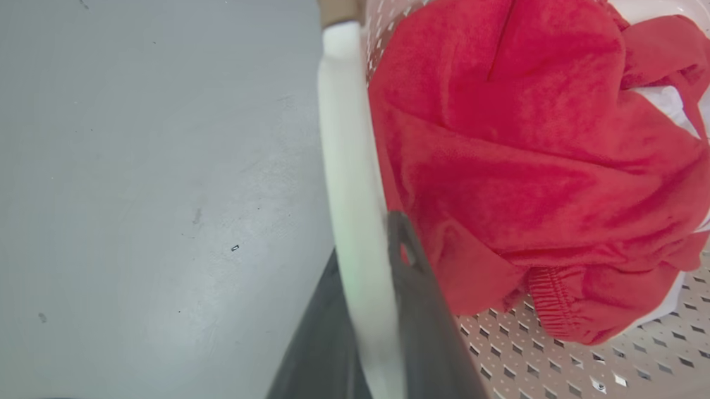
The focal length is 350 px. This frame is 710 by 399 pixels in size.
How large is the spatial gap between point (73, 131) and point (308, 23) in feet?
1.037

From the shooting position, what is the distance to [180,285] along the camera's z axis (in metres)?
0.454

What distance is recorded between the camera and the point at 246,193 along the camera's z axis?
452 millimetres

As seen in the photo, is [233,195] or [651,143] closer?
[651,143]

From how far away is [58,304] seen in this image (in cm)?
47.6

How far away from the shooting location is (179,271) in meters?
0.457

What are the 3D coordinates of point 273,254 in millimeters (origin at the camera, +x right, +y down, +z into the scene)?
(-104, 70, 454)

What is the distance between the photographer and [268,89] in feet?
1.433

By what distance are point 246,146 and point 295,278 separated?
0.179m

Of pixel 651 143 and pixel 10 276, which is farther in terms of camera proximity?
pixel 10 276

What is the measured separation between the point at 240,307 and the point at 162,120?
0.815 feet

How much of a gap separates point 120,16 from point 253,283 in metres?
0.355

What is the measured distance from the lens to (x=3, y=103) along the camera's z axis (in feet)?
1.444

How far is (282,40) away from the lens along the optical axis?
0.427 m

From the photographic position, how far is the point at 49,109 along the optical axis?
1.447 feet

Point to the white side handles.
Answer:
(346,132)

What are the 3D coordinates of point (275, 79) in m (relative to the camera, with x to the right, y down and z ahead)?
(-0.097, -0.147, 0.435)
